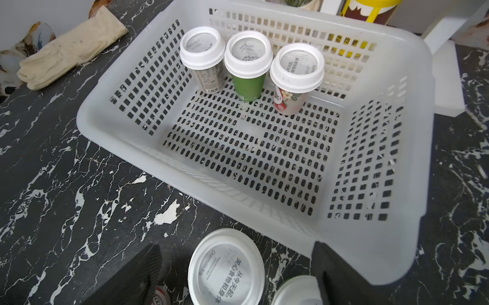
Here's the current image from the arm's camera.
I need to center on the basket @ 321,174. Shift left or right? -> right
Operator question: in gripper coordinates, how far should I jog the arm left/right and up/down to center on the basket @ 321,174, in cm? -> 12.1 centimeters to the right and 4.7 centimeters down
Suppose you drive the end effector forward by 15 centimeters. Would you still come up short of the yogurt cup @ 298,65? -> yes
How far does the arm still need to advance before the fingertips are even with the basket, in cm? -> 14.9 centimeters
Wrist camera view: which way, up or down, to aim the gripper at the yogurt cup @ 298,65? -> up
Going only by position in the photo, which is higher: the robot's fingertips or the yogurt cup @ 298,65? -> the yogurt cup @ 298,65
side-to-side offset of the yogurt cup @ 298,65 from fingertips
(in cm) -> 8.0 centimeters to the right
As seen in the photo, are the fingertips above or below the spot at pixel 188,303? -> above
